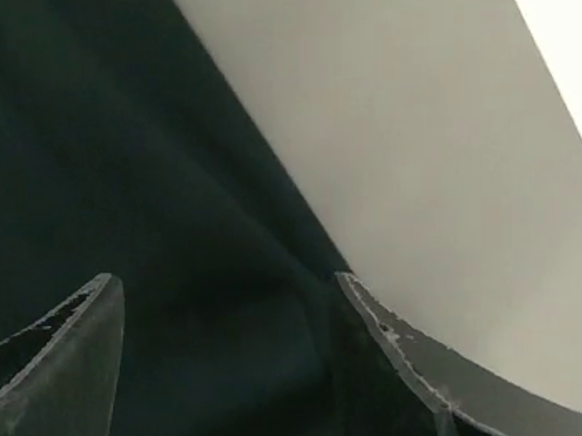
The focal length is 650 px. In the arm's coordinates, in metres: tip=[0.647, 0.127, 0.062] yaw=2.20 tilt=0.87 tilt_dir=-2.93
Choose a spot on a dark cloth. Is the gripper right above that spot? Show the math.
Dark cloth: at (226, 348)
Going straight down, the gripper lands at: (186, 270)
Offset right in the image ≈ 0.011 m
Offset up in the image ≈ -0.023 m
Image right, in the arm's axes = (cos(yaw), sin(yaw)) = (cos(2.20), sin(2.20)) = (-0.589, 0.808)
Image up, in the arm's axes = (-sin(yaw), cos(yaw)) = (-0.808, -0.589)
Move = offset right × image right + offset up × image up = 0.011 × (-0.589, 0.808) + (-0.023) × (-0.808, -0.589) = (0.012, 0.022) m
Target = tip + move = (0.647, 0.127) + (0.012, 0.022) = (0.659, 0.149) m
Distance to move = √(0.012² + 0.022²) = 0.025 m
Lined up (within 0.02 m)? 0.025 ≥ 0.02, so no
